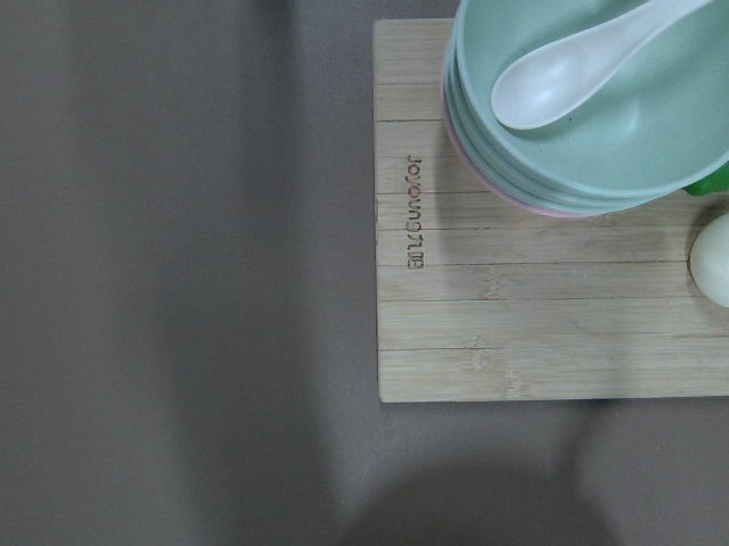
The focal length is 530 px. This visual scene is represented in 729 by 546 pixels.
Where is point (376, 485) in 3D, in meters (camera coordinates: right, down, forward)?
(0.007, 0.140, 0.344)

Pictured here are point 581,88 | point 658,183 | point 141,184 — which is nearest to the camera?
point 658,183

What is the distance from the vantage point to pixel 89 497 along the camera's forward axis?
0.348 metres

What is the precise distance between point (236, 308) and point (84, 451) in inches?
5.47

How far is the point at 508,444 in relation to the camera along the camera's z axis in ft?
1.120

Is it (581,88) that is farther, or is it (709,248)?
(709,248)

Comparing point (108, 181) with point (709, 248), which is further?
point (108, 181)

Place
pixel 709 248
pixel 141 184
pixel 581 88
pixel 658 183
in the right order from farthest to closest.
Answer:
pixel 141 184 → pixel 709 248 → pixel 581 88 → pixel 658 183

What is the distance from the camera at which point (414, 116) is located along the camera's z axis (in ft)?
1.053

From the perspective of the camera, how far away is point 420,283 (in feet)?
1.065

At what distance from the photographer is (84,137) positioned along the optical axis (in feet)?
1.106

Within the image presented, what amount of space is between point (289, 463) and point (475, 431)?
123 mm

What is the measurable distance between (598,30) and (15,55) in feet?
1.134

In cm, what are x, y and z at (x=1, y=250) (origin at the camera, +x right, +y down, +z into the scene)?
(-23.7, -1.3, 34.2)

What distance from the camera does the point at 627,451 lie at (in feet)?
1.116

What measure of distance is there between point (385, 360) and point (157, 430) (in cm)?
15.8

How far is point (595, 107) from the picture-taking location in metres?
0.263

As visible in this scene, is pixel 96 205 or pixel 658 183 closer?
pixel 658 183

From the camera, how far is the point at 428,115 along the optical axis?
32.0cm

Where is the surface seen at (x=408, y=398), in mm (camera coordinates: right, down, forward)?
(26, 80, 329)

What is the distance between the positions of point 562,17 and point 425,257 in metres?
0.147

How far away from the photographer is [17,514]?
35.0cm

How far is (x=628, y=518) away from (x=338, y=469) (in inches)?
7.54
